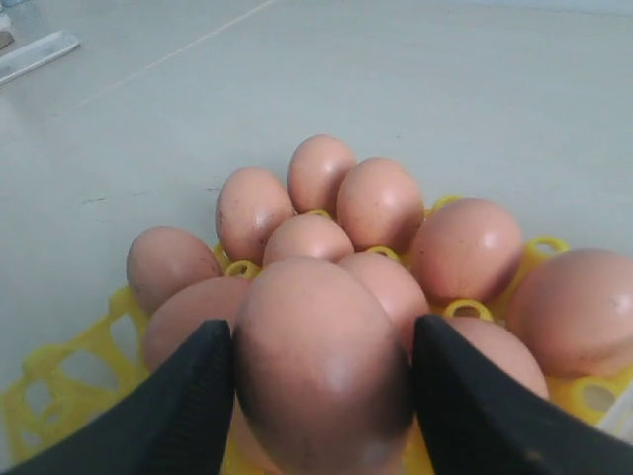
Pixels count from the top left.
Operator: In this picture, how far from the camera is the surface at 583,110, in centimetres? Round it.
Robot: 34
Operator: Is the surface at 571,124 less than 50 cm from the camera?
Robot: Yep.
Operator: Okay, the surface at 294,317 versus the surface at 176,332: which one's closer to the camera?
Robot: surface at 294,317
